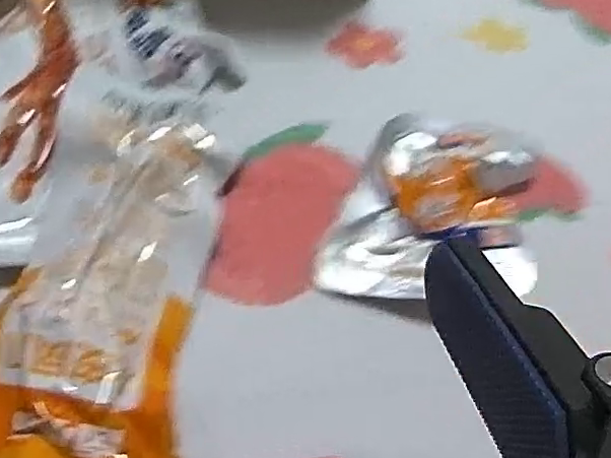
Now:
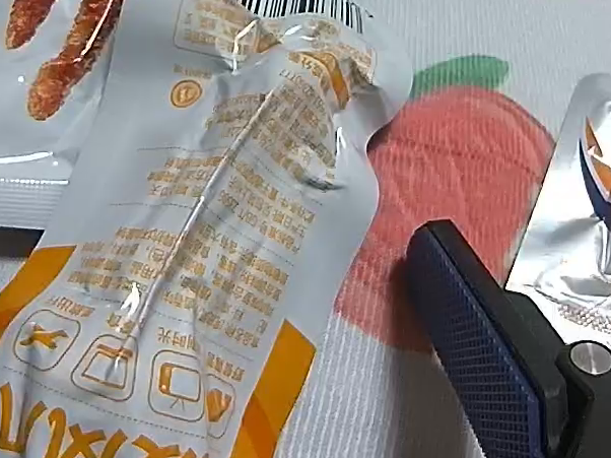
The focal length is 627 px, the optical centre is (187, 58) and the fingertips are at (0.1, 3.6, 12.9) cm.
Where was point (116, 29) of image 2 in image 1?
[57, 146]
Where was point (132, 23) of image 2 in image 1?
[65, 141]
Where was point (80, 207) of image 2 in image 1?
[45, 246]
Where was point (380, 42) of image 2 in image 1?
[224, 127]
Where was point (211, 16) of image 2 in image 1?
[108, 130]
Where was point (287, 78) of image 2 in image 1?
[149, 155]
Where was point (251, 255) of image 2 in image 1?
[140, 254]
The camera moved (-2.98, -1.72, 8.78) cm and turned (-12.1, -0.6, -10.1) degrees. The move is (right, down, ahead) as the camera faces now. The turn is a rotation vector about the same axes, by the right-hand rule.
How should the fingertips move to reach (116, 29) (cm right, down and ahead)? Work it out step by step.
Same point in image 1: (57, 146)
Lens distortion: too large to triangulate
Depth ≈ 12.6 cm
Right of the camera = (x − centre x) × depth ÷ focal length = (116 − 187) × 12.6 ÷ 627 = -1.4 cm
Down from the camera = (y − centre y) × depth ÷ focal length = (29 − 58) × 12.6 ÷ 627 = -0.6 cm
Offset = (right, down, depth) − fingertips = (-1.4, -0.6, 12.6) − (0.1, 3.6, 12.9) = (-1.5, -4.2, -0.3) cm
Between the fingers? no
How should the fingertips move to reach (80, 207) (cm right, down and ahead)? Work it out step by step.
Same point in image 1: (45, 246)
Lens distortion: small
With the camera's turn undone = (45, 246) rotated by (12.1, 0.6, 10.1) degrees = (39, 83)
Shift in y = 83 − 207 = -124 px
Pixels from centre = 83 − 58 = 25 px
Depth = (focal length × move down − pixels from centre × move ahead) ÷ shift = (627 × (-1.72) − 25 × 8.78) ÷ (-124) = (-1078.44 − 219.5) ÷ (-124) = -1297.94 ÷ (-124) = 10.5 cm
Right of the camera = (x − centre x) × depth ÷ focal length = (80 − 187) × 10.5 ÷ 627 = -1.8 cm
Down from the camera = (y − centre y) × depth ÷ focal length = (207 − 58) × 10.5 ÷ 627 = 2.5 cm
Offset = (right, down, depth) − fingertips = (-1.8, 2.5, 10.5) − (0.1, 3.6, 12.9) = (-1.9, -1.1, -2.4) cm
Between the fingers? maybe
